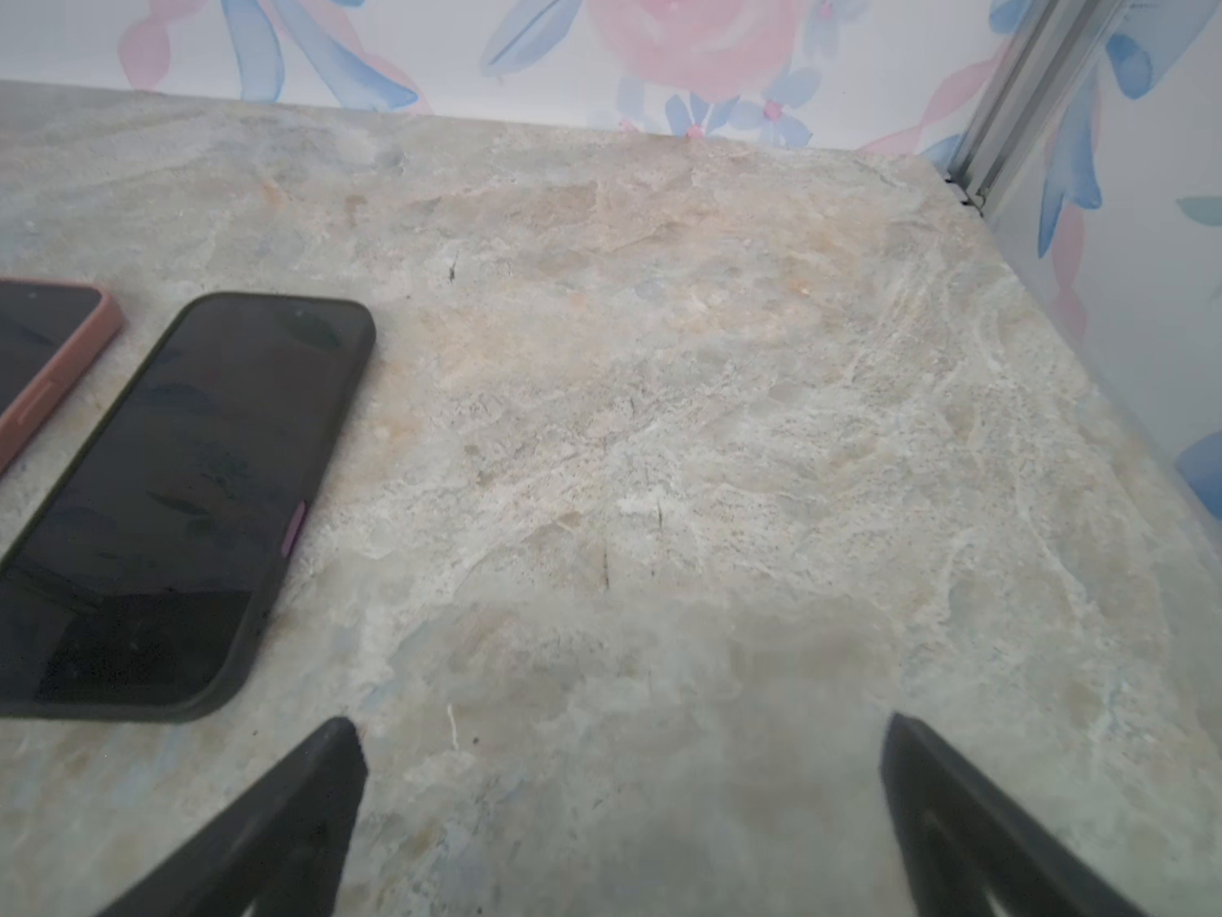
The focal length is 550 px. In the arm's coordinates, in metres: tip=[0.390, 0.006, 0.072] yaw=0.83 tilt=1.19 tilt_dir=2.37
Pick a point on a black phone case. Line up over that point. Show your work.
Black phone case: at (205, 703)
Where the gripper would land: (596, 815)
Gap right in the image ≈ -0.103 m
Gap up in the image ≈ 0.022 m
Image right, in the arm's axes = (cos(yaw), sin(yaw)) = (cos(0.83), sin(0.83)) = (0.675, 0.738)
Image up, in the arm's axes = (-sin(yaw), cos(yaw)) = (-0.738, 0.675)
Move = gap right · image right + gap up · image up = -0.103 · (0.675, 0.738) + 0.022 · (-0.738, 0.675) = (-0.086, -0.061) m
Target = tip + move = (0.390, 0.006) + (-0.086, -0.061) = (0.304, -0.055) m
Length of the move = √((-0.086)² + (-0.061)²) = 0.105 m
Lined up to begin with (within 0.02 m)? 0.105 ≥ 0.02, so no
